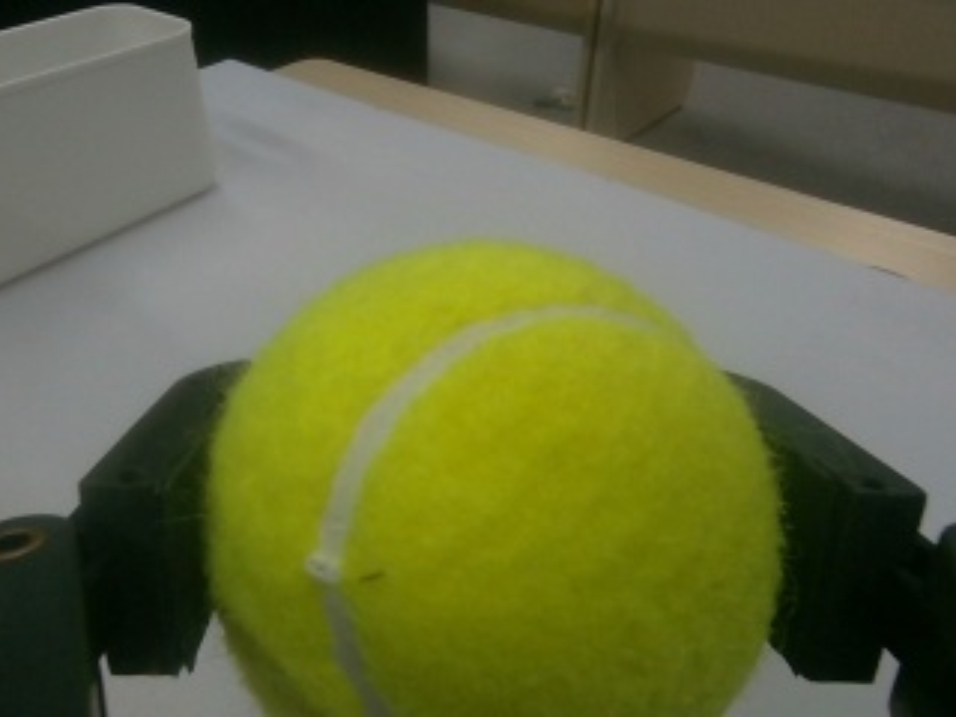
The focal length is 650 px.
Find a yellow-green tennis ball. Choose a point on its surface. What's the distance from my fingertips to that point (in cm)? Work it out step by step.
Where the fingertips would meet: pixel (456, 396), depth ≈ 11.2 cm
Yellow-green tennis ball: pixel (491, 536), depth ≈ 5.9 cm
Forward = object depth − fingertip depth = 5.9 − 11.2 = -5.3 cm
Right of the fingertips ≈ -0.1 cm
Down from the fingertips ≈ 1.0 cm
Distance = √(forward² + right² + down²) = √((-5.3)² + (-0.1)² + 1.0²) = 5.4 cm
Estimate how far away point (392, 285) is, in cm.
7.2
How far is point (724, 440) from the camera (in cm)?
6.8
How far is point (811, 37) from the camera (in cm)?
136.4
